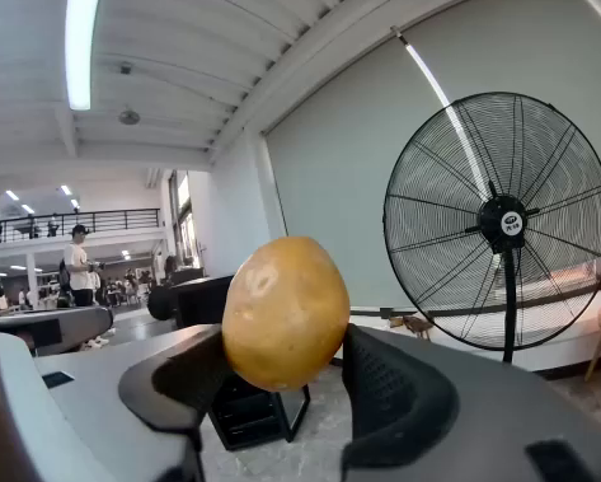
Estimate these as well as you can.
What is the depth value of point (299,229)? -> 2.1m.
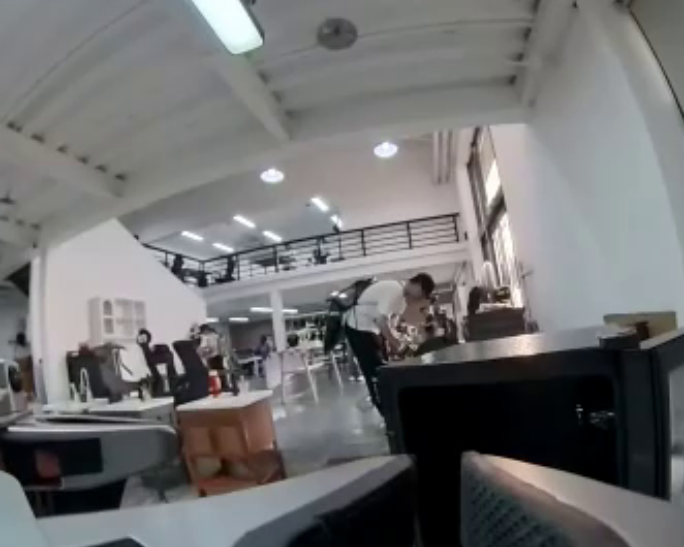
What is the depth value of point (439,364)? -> 0.4m.
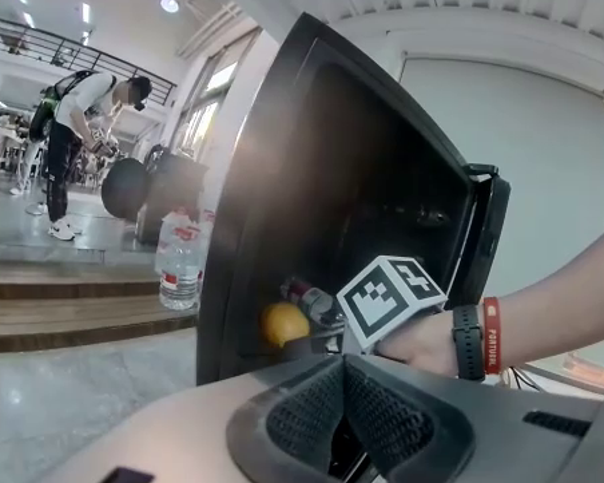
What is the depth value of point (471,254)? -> 0.3m.
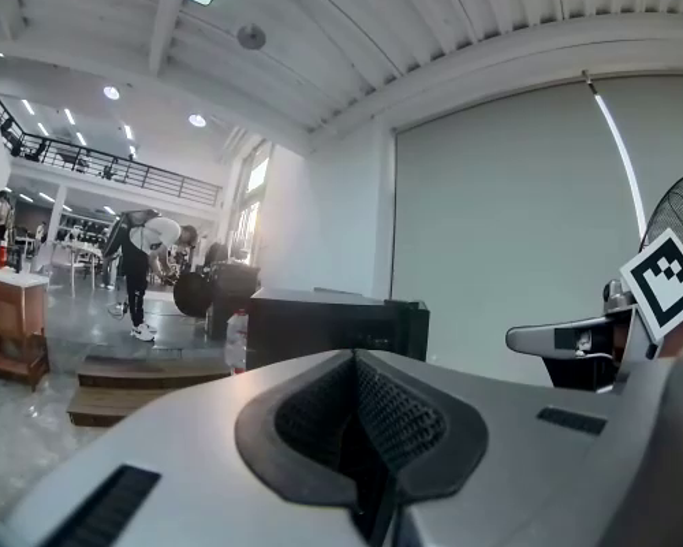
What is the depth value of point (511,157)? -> 1.1m.
